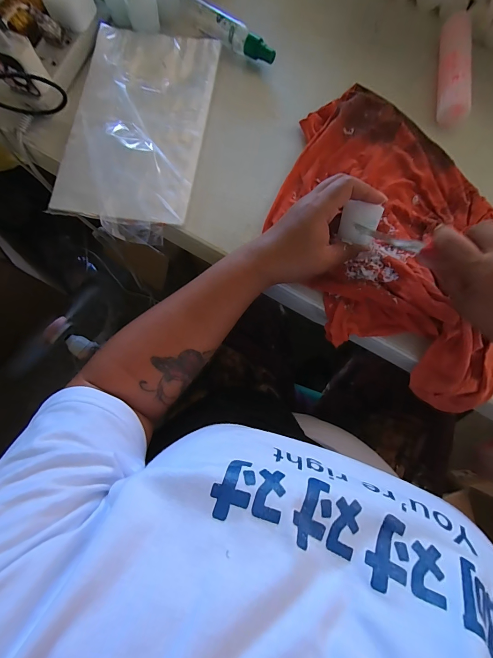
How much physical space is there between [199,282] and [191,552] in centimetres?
21.4

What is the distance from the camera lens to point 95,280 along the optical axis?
111.9 centimetres

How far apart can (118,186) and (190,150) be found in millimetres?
97

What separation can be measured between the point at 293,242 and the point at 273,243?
0.73 inches

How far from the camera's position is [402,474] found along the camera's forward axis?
40.8 centimetres

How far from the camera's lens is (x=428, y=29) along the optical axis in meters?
0.42

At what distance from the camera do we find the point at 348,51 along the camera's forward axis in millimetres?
432

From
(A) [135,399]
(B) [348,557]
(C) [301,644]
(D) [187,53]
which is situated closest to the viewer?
(C) [301,644]

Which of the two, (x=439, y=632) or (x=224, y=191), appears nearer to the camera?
(x=439, y=632)

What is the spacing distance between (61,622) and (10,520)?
0.195 feet

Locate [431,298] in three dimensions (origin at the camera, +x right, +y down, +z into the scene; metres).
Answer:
(0.178, -0.030, 0.302)

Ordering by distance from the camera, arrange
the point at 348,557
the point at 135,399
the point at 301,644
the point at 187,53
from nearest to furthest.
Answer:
1. the point at 301,644
2. the point at 348,557
3. the point at 135,399
4. the point at 187,53

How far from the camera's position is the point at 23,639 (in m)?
0.13

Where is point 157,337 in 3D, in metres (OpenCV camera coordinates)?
(-0.082, 0.008, 0.290)

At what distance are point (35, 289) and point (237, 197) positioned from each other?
0.88 meters

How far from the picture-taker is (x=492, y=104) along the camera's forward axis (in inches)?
15.81

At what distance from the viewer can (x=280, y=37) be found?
43.3cm

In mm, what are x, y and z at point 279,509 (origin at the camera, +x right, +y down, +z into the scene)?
(19, 106, 183)

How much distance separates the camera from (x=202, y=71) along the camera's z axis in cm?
39.7

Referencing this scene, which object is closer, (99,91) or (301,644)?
(301,644)

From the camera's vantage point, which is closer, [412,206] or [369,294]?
[369,294]

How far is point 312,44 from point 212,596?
605mm

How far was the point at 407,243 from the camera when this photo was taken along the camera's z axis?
284 millimetres
